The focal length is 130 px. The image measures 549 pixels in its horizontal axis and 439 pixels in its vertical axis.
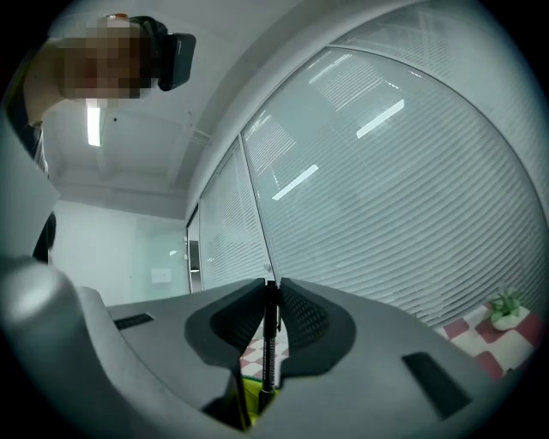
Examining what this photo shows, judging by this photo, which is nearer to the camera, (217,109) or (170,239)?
(217,109)

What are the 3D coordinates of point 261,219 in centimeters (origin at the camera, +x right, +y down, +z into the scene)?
(-7.6, 1.4, 70.1)

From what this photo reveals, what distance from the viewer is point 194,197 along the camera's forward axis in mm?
1974

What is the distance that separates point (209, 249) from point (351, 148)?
4.533ft

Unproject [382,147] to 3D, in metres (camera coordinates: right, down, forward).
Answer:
(0.371, -0.242, 0.343)

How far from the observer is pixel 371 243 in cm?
35.0

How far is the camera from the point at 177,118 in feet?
4.868

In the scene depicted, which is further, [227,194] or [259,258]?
[227,194]

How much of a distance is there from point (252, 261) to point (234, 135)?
1210mm

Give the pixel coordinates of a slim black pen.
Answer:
(270, 333)

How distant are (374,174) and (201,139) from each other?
2519mm

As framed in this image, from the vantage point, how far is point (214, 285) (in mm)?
1039

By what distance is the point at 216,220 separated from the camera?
1.180m

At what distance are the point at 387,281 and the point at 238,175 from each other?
110.3 cm

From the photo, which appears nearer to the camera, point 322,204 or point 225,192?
point 322,204

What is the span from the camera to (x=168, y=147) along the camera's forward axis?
1.897m

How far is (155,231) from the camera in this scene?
1.835 meters

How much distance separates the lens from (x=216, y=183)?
4.434 feet
